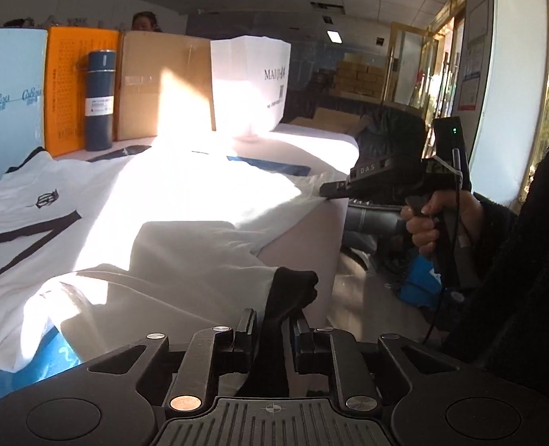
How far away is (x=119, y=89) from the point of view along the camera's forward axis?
58.8cm

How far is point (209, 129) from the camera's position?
859 millimetres

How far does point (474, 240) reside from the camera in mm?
265

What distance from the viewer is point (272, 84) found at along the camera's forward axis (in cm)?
76.8

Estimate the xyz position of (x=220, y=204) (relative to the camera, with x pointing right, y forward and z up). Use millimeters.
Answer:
(-57, 315, 20)

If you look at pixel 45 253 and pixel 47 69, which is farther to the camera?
pixel 47 69

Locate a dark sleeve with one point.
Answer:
(547, 248)

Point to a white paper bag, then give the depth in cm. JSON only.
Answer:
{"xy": [250, 83], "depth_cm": 67.9}

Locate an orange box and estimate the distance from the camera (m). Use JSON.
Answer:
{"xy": [69, 87], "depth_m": 0.475}

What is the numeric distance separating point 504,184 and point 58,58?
1570 mm

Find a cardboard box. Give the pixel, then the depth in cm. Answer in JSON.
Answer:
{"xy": [161, 83], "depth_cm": 66.6}

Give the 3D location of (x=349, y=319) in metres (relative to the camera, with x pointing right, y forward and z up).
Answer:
(0.325, 1.221, -0.412)

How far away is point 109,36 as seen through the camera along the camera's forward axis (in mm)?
519

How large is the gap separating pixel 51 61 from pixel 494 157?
1.518 metres

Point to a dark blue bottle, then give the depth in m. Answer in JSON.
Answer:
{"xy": [100, 99], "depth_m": 0.508}

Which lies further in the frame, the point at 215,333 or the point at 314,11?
the point at 314,11

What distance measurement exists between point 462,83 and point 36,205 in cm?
177.0

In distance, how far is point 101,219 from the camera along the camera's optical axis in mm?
256

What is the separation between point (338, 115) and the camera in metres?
1.864

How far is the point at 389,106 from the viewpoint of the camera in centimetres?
184.9

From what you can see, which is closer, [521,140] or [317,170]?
[317,170]

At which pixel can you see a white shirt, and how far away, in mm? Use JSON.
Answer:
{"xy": [121, 224], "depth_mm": 253}

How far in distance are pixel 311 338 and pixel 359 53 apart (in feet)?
18.936
